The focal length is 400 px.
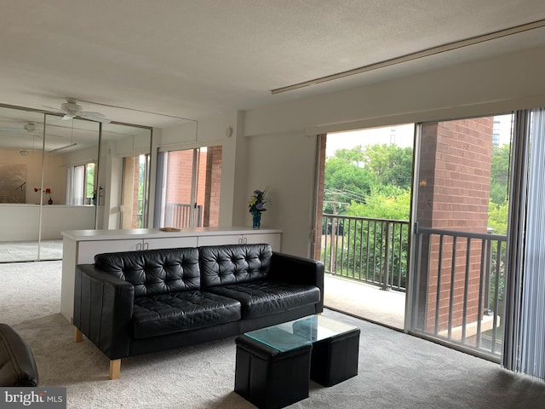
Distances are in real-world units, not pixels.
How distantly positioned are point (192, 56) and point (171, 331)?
243 centimetres

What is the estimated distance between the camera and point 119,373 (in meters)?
2.73

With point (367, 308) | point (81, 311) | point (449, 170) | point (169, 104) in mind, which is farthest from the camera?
point (169, 104)

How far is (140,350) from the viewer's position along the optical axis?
8.95 ft

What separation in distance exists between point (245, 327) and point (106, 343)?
108cm

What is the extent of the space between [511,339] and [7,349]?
330 centimetres

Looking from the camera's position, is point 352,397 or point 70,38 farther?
point 70,38

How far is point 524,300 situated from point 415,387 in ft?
3.65

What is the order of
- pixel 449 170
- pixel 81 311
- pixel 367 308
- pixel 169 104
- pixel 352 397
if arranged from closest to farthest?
1. pixel 352 397
2. pixel 81 311
3. pixel 449 170
4. pixel 367 308
5. pixel 169 104

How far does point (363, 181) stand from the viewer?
21.3 ft

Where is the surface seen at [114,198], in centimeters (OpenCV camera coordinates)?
(-294, -12, 739)

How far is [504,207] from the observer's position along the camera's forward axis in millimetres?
3305

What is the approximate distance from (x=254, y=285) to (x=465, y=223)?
202 cm

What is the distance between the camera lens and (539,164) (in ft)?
9.76

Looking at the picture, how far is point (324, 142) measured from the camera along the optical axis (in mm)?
4918

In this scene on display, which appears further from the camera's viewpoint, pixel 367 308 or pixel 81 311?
pixel 367 308

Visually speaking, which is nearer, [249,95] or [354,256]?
[249,95]

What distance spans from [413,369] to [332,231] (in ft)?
11.5

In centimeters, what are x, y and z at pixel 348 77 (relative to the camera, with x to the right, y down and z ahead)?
(77, -129, 402)

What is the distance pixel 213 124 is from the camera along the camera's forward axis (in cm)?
638

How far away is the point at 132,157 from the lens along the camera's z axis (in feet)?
25.3

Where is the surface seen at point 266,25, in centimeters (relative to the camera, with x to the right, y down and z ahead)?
(-5, -132, 291)

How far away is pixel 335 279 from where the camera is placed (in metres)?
6.36
